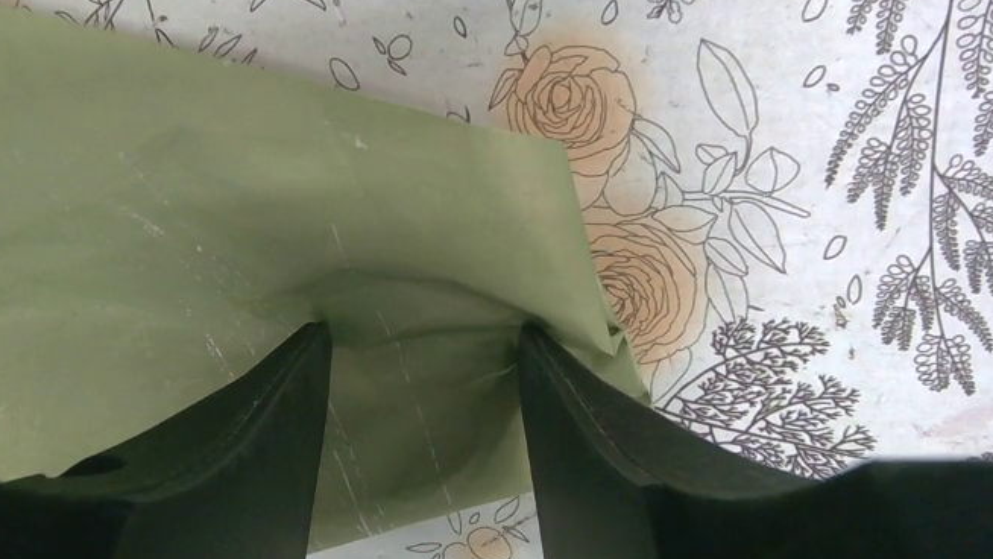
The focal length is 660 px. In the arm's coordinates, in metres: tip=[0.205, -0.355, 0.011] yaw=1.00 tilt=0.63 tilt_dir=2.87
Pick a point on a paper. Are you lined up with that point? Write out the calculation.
Paper: at (91, 202)
Spot straight below the gripper: (433, 329)
Offset right in the image: about -0.080 m
Offset up in the image: about 0.029 m
Image right, in the arm's axes = (cos(yaw), sin(yaw)) = (cos(1.00), sin(1.00)) = (0.540, 0.841)
Image up, in the arm's axes = (-sin(yaw), cos(yaw)) = (-0.841, 0.540)
Move = offset right * image right + offset up * image up = -0.080 * (0.540, 0.841) + 0.029 * (-0.841, 0.540) = (-0.068, -0.052) m
Goal = tip + move = (0.205, -0.355) + (-0.068, -0.052) = (0.137, -0.407) m
Distance to move = sqrt((-0.068)^2 + (-0.052)^2) = 0.086 m
Lined up (within 0.02 m)? 0.086 >= 0.02, so no
